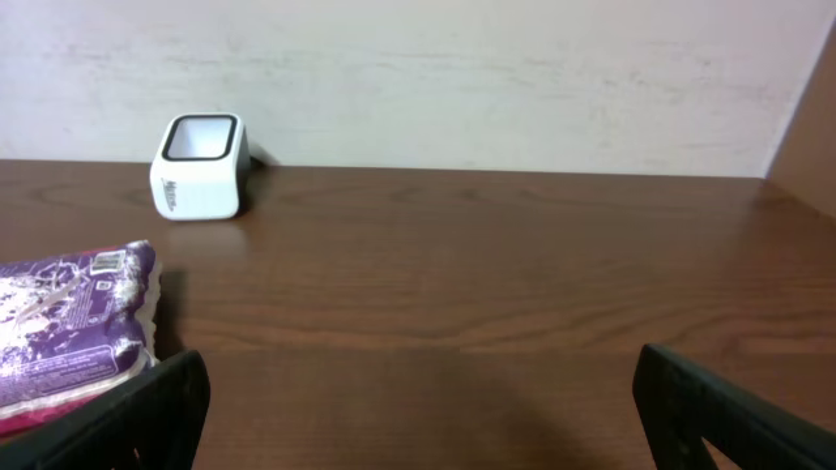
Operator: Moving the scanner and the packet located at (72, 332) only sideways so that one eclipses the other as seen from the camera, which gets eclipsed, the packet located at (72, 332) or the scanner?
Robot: The scanner
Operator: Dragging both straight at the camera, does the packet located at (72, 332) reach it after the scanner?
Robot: No
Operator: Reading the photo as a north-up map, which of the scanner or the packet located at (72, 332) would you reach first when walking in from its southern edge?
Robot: The packet
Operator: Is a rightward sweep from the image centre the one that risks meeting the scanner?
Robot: No
